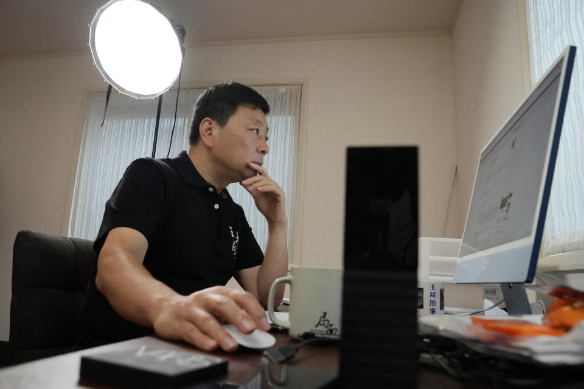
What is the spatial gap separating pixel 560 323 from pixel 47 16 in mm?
3728

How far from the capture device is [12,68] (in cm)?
366

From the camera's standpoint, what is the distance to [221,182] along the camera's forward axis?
1.37 meters

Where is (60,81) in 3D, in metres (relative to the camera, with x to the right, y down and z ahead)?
(-2.10, -1.03, 3.53)

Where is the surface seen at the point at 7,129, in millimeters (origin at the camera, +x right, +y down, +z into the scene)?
(-2615, -596, 3566)

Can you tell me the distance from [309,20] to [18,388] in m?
3.04

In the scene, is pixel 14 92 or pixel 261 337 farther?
pixel 14 92

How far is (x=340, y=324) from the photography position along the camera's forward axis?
26 cm

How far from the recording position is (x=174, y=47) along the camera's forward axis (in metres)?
1.81

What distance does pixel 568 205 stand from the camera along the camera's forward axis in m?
1.15

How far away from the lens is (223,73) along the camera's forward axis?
322 cm

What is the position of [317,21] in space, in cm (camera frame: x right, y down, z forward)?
(19, -130, 292)

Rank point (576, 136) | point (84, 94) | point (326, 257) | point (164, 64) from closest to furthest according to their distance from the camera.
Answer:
point (576, 136)
point (164, 64)
point (326, 257)
point (84, 94)

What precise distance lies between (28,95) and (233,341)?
408 centimetres

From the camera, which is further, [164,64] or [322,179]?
[322,179]

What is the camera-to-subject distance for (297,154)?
2965mm

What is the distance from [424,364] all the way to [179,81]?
307cm

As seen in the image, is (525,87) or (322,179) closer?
(525,87)

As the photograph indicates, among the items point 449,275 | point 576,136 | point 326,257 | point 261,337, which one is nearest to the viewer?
point 261,337

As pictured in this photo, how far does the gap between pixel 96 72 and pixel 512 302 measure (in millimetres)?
3689

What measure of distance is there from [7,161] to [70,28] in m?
1.34

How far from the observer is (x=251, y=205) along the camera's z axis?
9.77 ft

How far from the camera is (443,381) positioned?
35cm
